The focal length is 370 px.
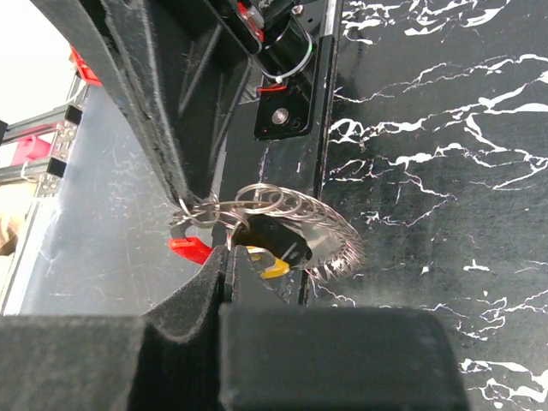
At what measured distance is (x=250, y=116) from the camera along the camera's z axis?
1.473 ft

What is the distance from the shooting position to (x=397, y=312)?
3.4 cm

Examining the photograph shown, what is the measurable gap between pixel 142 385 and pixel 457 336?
0.950 feet

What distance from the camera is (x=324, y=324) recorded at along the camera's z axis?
33mm

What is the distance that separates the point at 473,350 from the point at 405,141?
0.177 meters

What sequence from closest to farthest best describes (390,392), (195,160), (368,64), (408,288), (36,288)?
(390,392), (195,160), (408,288), (368,64), (36,288)

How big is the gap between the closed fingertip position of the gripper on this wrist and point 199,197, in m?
0.025

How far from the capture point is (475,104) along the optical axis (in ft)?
1.056

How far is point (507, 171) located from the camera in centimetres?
29.3

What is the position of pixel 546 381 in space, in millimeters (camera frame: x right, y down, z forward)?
(172, 111, 243)

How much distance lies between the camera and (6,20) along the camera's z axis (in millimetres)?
1112

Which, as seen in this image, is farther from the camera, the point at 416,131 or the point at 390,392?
the point at 416,131

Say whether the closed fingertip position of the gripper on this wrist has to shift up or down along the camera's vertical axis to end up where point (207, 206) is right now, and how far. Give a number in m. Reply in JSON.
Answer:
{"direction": "up", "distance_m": 0.019}

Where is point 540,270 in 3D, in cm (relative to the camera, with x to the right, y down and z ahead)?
(18.1, 4.4, 26.3)

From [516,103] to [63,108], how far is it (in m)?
0.704

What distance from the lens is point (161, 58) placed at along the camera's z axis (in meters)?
0.135

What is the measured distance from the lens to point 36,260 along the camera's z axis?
60.5 centimetres

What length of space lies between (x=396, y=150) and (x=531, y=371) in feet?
0.631

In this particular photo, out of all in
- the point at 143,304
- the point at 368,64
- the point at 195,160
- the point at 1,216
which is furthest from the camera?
the point at 1,216

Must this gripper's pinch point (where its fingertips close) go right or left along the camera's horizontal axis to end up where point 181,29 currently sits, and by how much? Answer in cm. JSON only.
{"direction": "left", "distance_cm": 2.2}

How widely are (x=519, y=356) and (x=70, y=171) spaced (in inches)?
26.42

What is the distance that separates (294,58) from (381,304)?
10.51 inches

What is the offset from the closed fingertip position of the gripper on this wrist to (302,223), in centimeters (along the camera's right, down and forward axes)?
(3.2, -1.0, 3.3)

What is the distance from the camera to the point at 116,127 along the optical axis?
60.4 cm

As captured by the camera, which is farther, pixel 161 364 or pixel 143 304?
pixel 143 304

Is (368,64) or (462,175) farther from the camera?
(368,64)

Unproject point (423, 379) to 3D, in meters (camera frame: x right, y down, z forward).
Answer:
(0.012, 0.014, 0.031)
